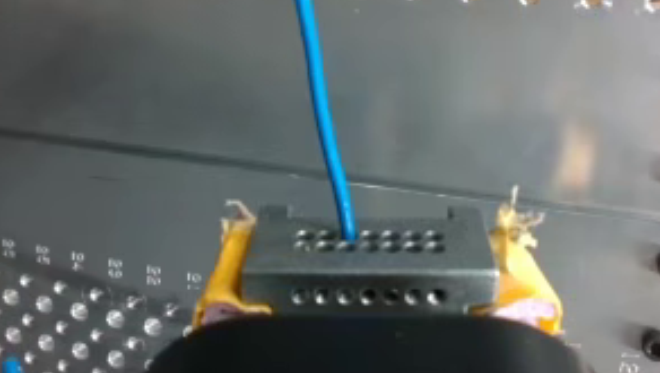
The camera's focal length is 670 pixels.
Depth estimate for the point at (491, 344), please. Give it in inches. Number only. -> 3.2
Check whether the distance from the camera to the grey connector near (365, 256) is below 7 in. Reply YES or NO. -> YES
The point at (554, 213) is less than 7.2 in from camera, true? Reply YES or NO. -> NO
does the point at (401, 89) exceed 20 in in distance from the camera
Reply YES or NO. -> NO
